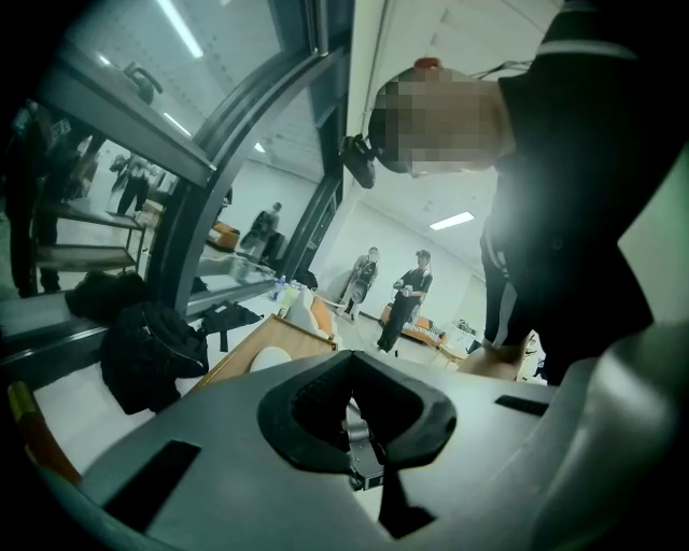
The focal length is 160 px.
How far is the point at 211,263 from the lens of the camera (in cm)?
124.8

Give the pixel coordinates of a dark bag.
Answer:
[151, 351]

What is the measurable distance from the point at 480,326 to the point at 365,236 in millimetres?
4523

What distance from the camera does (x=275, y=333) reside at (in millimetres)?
503

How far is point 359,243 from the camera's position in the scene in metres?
4.107

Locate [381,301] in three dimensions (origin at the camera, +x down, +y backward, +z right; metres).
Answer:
(0.724, -4.194, 0.901)

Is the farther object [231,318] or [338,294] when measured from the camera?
[338,294]

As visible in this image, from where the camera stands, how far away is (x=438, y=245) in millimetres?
4212

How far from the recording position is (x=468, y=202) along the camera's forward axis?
2232mm

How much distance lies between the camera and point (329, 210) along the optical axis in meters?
2.760

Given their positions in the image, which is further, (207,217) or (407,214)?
(407,214)

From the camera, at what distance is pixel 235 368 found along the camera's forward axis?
28.0cm

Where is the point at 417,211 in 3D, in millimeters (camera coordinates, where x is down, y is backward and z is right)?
(-1442, -3406, 1589)

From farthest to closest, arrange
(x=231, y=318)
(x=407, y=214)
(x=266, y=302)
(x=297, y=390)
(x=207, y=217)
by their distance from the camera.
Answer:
(x=407, y=214), (x=266, y=302), (x=231, y=318), (x=207, y=217), (x=297, y=390)

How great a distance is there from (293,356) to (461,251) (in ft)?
16.080

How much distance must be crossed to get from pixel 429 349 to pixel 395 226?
330.0cm

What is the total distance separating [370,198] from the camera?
388.4 centimetres

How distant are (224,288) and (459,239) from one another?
176.13 inches
